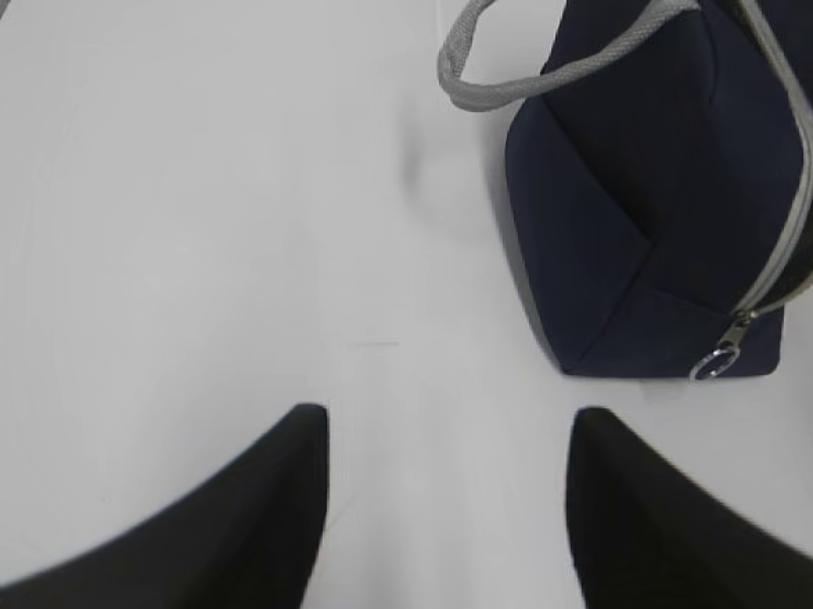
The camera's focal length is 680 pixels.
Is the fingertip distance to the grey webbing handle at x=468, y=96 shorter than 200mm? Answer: No
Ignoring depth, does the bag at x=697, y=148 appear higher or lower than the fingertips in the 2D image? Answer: The bag at x=697, y=148 is higher in the 2D image.
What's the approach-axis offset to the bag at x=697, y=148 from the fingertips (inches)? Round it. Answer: 8in more.
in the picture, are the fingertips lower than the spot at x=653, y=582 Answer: No.
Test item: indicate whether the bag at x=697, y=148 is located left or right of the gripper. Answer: Right!
